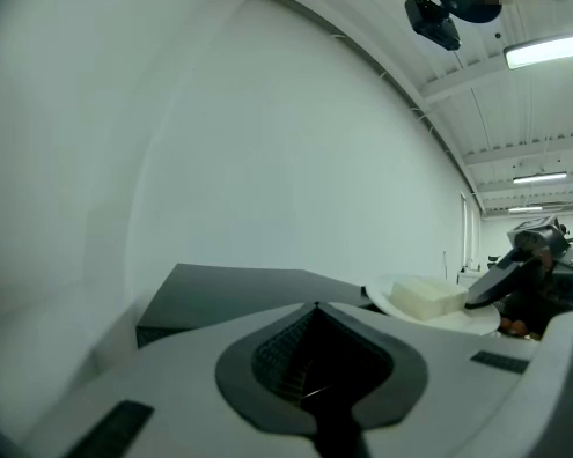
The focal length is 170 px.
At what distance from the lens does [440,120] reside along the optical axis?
4.850 ft

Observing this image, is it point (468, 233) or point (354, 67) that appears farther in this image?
point (468, 233)

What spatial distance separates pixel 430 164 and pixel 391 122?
838 mm

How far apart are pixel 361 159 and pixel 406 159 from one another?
67.9cm

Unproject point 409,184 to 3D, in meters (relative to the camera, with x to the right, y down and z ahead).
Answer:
(1.034, -0.378, 1.228)

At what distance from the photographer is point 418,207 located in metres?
1.29

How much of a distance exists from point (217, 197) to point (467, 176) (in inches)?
163.12

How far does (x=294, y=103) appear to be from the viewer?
2.479ft

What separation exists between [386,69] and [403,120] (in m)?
0.52

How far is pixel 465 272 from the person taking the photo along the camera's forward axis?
6.440ft

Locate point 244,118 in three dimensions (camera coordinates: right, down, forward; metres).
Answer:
(-0.186, -0.454, 0.654)

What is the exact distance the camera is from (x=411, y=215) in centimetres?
122.5

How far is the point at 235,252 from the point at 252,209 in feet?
0.56

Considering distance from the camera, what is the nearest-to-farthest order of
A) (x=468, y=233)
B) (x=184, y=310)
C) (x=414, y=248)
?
(x=184, y=310) < (x=414, y=248) < (x=468, y=233)

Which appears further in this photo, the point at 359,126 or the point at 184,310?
the point at 359,126

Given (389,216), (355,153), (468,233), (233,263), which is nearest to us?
(233,263)

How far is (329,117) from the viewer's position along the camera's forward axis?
851mm

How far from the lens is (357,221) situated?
921mm

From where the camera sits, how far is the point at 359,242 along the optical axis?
924mm

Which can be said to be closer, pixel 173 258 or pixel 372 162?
pixel 173 258

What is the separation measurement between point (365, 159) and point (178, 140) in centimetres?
98.5

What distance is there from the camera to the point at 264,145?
694 millimetres

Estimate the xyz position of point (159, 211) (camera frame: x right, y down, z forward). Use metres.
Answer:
(-0.419, -0.053, 0.525)
